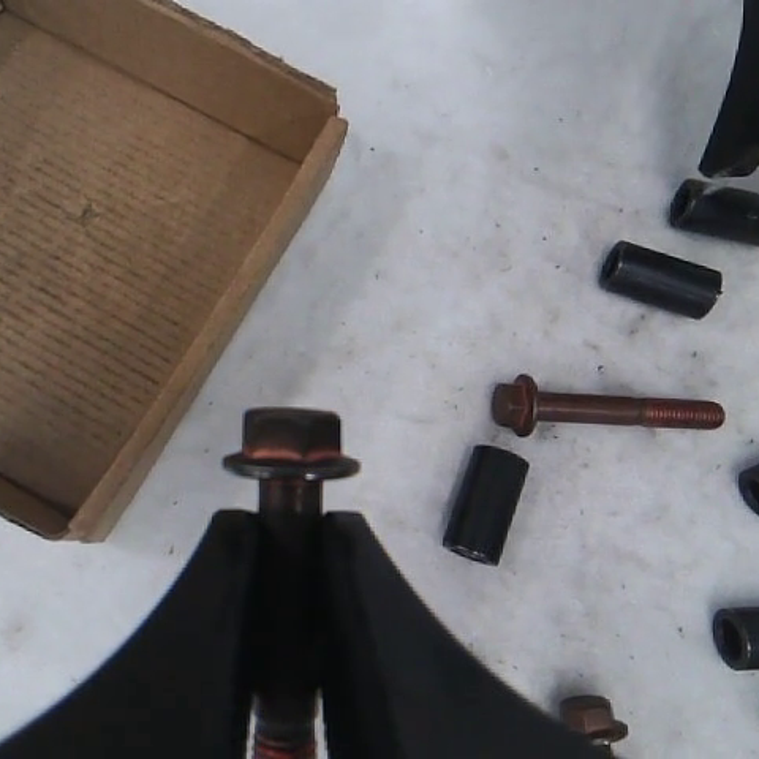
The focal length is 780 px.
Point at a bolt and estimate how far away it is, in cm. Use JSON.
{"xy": [521, 404], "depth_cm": 24.5}
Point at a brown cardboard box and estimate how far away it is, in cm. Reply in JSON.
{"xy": [40, 201], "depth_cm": 27.8}
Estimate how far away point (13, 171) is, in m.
0.281
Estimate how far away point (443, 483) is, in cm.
25.3
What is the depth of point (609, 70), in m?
0.297
